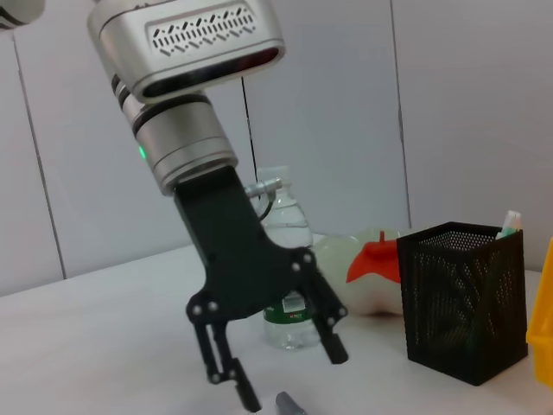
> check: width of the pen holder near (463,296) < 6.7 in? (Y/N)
Y
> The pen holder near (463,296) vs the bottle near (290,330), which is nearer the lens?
The pen holder sits closer.
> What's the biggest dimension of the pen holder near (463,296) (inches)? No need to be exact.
Maybe 5 in.
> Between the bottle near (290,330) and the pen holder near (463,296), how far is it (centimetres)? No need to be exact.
Looks like 17 cm.
